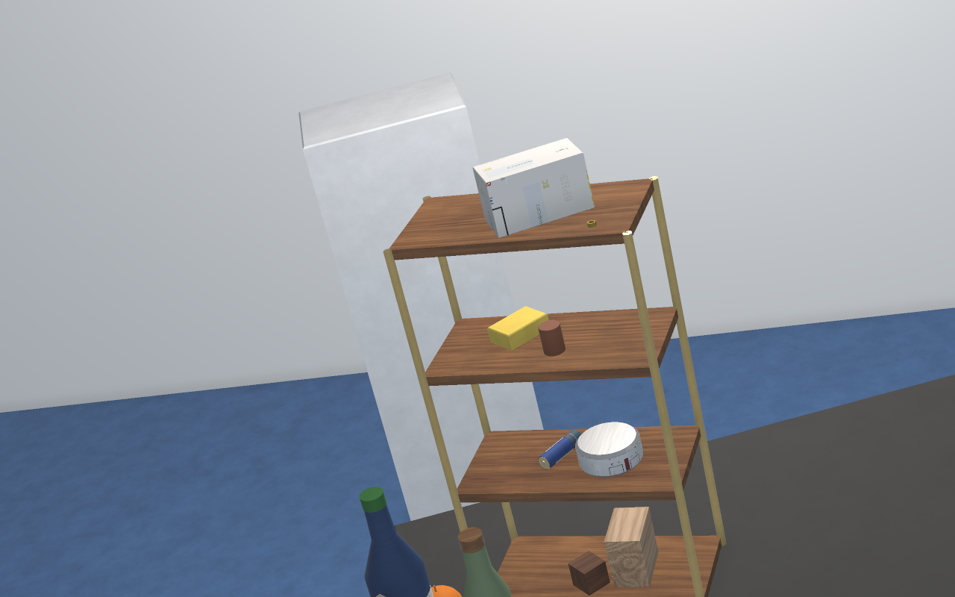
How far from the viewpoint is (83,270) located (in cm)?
469.2

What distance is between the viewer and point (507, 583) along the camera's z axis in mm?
2198

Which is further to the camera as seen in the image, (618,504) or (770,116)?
(770,116)

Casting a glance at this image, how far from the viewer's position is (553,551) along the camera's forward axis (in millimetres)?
2241

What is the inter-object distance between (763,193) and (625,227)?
2438 millimetres

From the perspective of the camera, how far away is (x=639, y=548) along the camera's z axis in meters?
2.095

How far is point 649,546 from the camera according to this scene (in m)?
2.138

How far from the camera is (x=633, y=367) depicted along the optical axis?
6.290 feet

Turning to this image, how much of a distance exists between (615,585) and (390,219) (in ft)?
4.901

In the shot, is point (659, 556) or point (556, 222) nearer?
point (556, 222)

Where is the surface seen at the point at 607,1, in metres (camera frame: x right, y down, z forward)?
(0.330, -0.752, 4.032)

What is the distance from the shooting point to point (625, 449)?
2034 millimetres

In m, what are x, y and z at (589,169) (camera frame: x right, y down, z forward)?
(0.301, -0.346, 4.257)

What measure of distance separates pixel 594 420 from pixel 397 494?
0.551 meters

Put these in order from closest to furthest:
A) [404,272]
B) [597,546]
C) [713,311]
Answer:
[597,546] < [404,272] < [713,311]

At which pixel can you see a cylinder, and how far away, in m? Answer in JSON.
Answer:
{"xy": [551, 338], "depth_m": 1.976}

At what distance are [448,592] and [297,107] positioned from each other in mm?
2412

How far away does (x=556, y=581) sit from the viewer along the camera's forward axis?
7.141 feet
